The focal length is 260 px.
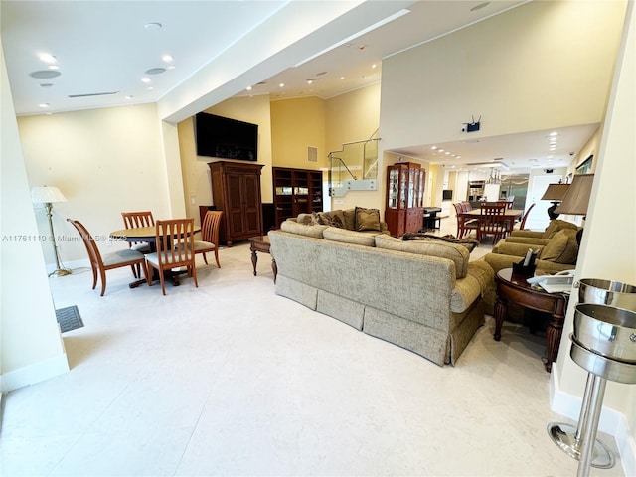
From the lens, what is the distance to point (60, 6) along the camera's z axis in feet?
6.66

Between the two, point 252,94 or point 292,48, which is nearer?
point 292,48

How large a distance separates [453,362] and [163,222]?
3458mm

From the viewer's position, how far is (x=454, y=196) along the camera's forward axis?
13594 millimetres

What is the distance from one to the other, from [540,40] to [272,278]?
235 inches

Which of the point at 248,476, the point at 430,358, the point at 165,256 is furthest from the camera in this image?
the point at 165,256

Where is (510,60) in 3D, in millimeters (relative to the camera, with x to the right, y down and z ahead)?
(3456, -3206, 4648)

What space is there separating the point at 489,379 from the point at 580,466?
723 millimetres

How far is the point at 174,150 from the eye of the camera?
536 cm

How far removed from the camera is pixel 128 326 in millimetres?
2707

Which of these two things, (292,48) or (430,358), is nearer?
(430,358)

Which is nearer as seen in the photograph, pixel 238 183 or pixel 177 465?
pixel 177 465

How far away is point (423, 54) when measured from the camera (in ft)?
18.4

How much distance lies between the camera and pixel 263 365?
2.07m

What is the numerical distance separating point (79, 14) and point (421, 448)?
3998 mm

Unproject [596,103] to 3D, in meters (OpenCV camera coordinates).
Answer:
(4.31, -2.08, 4.00)

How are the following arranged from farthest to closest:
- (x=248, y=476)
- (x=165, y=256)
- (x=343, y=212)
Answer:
(x=343, y=212) → (x=165, y=256) → (x=248, y=476)

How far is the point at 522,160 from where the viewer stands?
27.5ft

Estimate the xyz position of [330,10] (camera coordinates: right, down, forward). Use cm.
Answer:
(10, -192, 218)

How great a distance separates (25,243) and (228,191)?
4.26 meters

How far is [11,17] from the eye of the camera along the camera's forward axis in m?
2.04

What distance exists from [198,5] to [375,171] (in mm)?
5360

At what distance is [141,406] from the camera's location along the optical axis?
5.53ft
